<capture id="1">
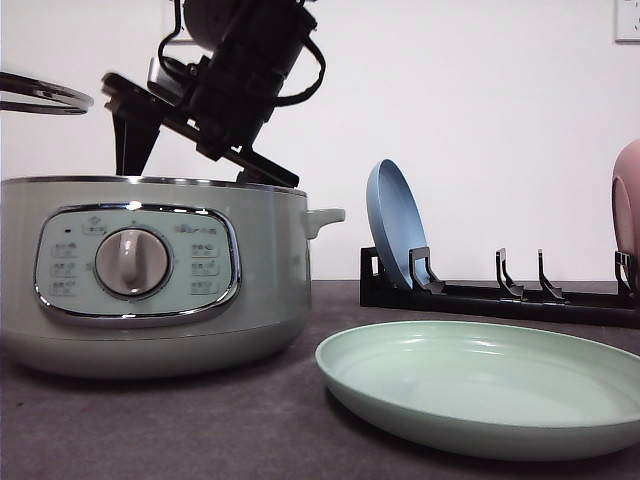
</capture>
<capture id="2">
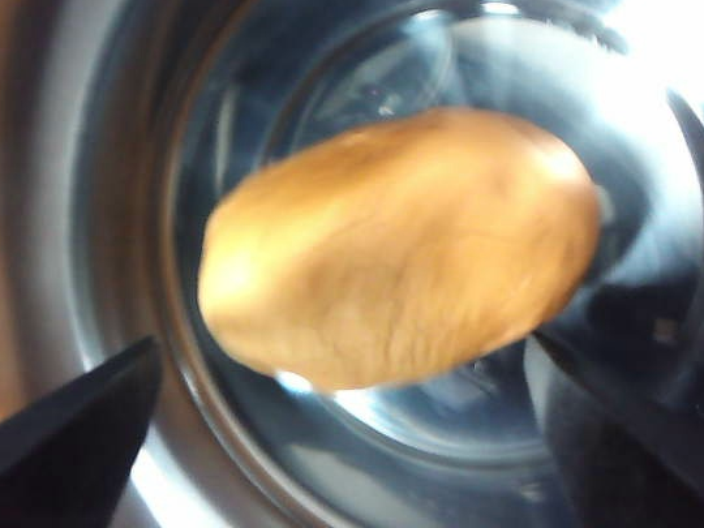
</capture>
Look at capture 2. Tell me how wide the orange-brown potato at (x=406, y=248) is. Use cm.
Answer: 5.3
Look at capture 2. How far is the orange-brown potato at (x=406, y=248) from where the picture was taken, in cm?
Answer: 11.0
